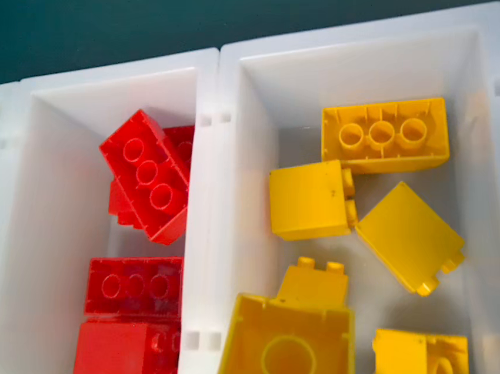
Estimate the actual length of the yellow lego seen at (385, 137). In m, please. Just the number.
=> 0.064
Ignore everything else; how wide is the yellow lego seen at (385, 137) in m? Just the number.
=> 0.035
Find the depth of the yellow brick seen at (405, 231). In m, please. Just the number.
=> 0.186
Give me the range from the camera to the red plastic brick seen at (126, 360). In m, please. Just the number.
=> 0.189
